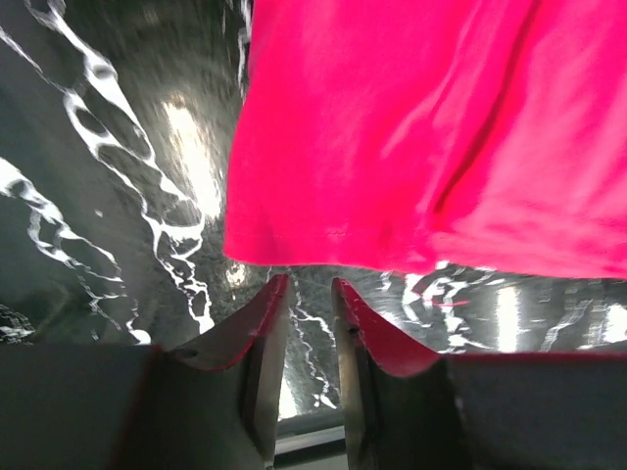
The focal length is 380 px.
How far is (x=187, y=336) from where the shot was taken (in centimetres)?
19.5

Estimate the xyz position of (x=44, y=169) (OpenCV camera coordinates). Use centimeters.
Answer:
(-11.0, -2.8, 15.3)

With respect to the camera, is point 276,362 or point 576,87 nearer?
point 276,362

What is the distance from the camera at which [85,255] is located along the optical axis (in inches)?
6.71

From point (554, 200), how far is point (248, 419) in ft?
0.549

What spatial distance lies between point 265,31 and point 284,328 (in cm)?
11.0

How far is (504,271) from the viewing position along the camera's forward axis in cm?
19.6

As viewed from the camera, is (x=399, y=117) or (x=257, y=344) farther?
(x=399, y=117)

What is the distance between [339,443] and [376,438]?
20.9 cm

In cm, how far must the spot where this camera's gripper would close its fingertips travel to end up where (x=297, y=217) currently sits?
3.0

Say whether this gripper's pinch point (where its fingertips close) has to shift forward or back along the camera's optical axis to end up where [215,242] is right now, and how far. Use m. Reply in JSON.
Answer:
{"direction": "forward", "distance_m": 0.025}

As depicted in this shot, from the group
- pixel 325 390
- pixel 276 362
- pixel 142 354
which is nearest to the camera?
pixel 142 354

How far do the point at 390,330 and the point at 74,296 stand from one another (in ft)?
0.517

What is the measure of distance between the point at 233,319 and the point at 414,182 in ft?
0.318

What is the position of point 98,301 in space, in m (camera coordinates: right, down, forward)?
(-0.104, 0.030, 0.181)

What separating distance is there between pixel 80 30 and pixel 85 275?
0.335ft

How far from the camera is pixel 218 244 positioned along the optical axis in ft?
0.573

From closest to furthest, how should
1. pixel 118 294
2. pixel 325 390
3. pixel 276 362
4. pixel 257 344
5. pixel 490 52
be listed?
pixel 257 344 < pixel 276 362 < pixel 490 52 < pixel 118 294 < pixel 325 390

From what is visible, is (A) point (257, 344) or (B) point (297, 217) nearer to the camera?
(A) point (257, 344)

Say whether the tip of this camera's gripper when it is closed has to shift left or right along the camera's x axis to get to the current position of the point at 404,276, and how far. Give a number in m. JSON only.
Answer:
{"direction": "right", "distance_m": 0.046}

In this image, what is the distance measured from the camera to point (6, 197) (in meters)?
0.156

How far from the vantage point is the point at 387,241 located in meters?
0.166

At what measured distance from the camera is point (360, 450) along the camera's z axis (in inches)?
3.05

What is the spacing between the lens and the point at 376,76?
0.461 ft

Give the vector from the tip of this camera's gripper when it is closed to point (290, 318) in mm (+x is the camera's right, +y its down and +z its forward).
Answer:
(-11, 22, 47)

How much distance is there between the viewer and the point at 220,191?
164 millimetres

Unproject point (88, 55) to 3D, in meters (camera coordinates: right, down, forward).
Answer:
(-0.082, -0.067, 0.138)
